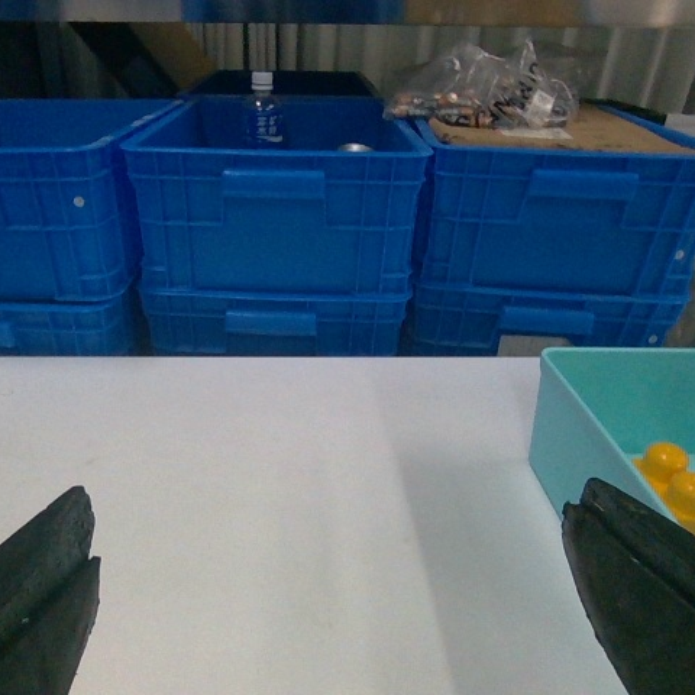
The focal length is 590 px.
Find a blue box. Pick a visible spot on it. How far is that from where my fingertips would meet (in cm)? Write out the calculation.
Where the fingertips would meet: pixel (336, 494), depth ~ 10.0 cm
Blue box: pixel (309, 217), depth ~ 61.0 cm
Forward = object depth - fingertip depth = 61.0 - 10.0 = 51.0 cm
Right of the fingertips ~ 1.6 cm
Down from the fingertips ~ -17.3 cm
Straight-line distance = sqrt(forward**2 + right**2 + down**2) = sqrt(51.0**2 + 1.6**2 + (-17.3)**2) = 53.9 cm
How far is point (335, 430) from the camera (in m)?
0.525
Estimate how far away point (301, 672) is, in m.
0.328
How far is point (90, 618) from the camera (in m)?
0.097
